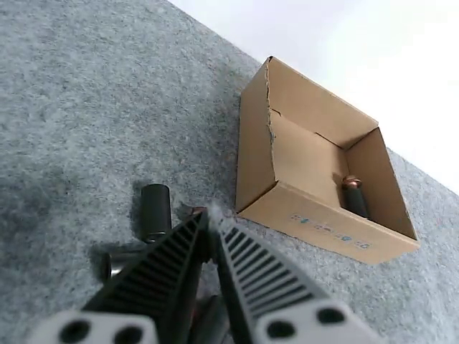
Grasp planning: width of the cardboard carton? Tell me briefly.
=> Probably around 17.9 centimeters.
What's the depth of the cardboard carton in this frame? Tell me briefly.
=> I'd estimate 35.9 centimeters.
